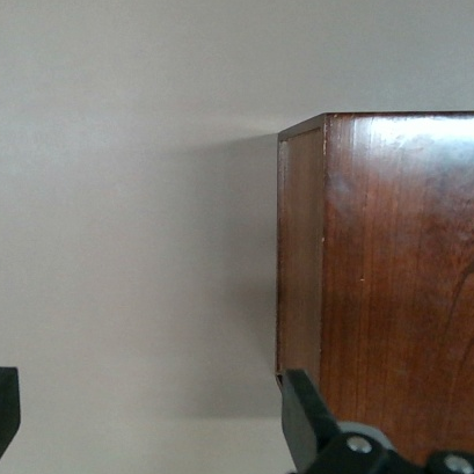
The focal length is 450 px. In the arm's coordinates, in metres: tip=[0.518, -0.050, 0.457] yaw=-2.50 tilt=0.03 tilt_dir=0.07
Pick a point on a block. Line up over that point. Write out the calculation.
Block: at (413, 212)
Going straight down, the gripper lands at: (180, 244)
Gap right in the image ≈ 0.216 m
Gap up in the image ≈ 0.050 m
Image right, in the arm's axes = (cos(yaw), sin(yaw)) = (cos(-2.50), sin(-2.50)) = (-0.801, -0.598)
Image up, in the arm's axes = (-sin(yaw), cos(yaw)) = (0.598, -0.801)
Move = gap right · image right + gap up · image up = 0.216 · (-0.801, -0.598) + 0.050 · (0.598, -0.801) = (-0.143, -0.169) m
Target = tip + move = (0.518, -0.050) + (-0.143, -0.169) = (0.375, -0.219) m
Length of the move = √((-0.143)² + (-0.169)²) = 0.221 m
Lined up to begin with (within 0.02 m)? 0.221 ≥ 0.02, so no
